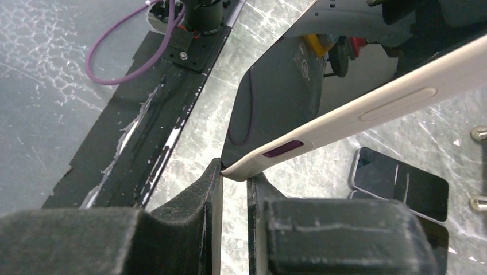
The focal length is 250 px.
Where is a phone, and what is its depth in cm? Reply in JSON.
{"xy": [386, 177], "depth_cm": 37.2}
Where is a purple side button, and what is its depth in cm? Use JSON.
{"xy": [293, 144], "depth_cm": 8.5}
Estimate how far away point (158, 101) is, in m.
0.384
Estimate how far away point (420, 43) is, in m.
0.057
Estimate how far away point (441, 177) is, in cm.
39.1
